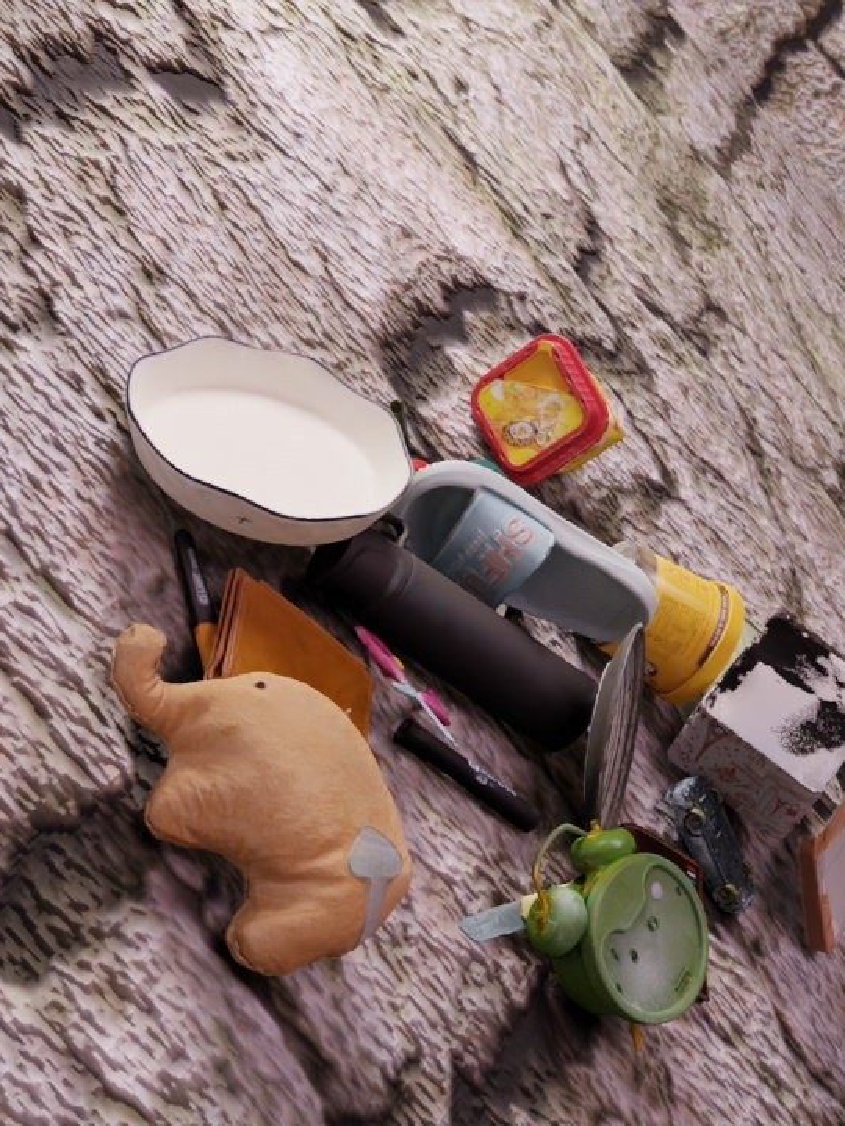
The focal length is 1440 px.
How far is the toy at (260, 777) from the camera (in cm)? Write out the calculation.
Opposite edges: (133, 624), (351, 951)
Real size across the view ≈ 23.2 cm
Size in pixels = √((351 - 133)² + (951 - 624)²) = 393 px
Distance from the camera = focal length × real size / size in pixels = 1440 × 23.2 / 393 = 85.0 cm
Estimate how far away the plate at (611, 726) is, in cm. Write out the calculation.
Opposite edges: (633, 627), (596, 824)
Real size across the view ≈ 15.6 cm
Size in pixels = √((633 - 596)² + (824 - 627)²) = 200 px
Distance from the camera = focal length × real size / size in pixels = 1440 × 15.6 / 200 = 112.3 cm
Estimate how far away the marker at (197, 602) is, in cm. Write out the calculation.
Opposite edges: (175, 530), (207, 665)
Real size across the view ≈ 9.1 cm
Size in pixels = √((207 - 175)² + (665 - 530)²) = 139 px
Distance from the camera = focal length × real size / size in pixels = 1440 × 9.1 / 139 = 94.3 cm
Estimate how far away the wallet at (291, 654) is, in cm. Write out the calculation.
Opposite edges: (218, 621), (372, 678)
Real size across the view ≈ 10.8 cm
Size in pixels = √((372 - 218)² + (678 - 621)²) = 164 px
Distance from the camera = focal length × real size / size in pixels = 1440 × 10.8 / 164 = 94.8 cm
